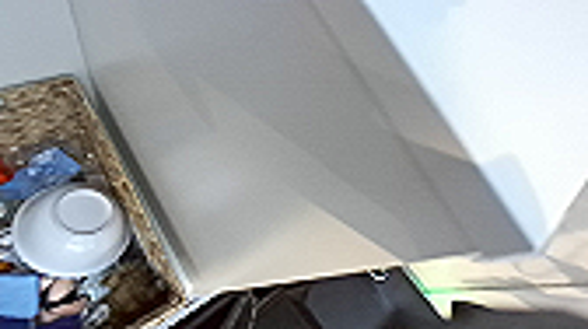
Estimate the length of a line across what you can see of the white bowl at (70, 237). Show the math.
Physical span ~ 15.6 cm
Edges: (70, 187), (70, 274)
Span in pixels = 274 - 187 = 87 px
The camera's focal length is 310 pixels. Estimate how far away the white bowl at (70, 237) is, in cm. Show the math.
Distance = focal length * physical span / span in pixels = 310 * 15.6 / 87 = 55.6 cm
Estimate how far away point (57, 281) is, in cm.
56.1
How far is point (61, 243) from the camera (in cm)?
54.8
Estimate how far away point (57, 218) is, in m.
0.549
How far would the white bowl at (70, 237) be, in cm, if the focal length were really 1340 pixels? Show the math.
Distance = focal length * physical span / span in pixels = 1340 * 15.6 / 87 = 240.3 cm
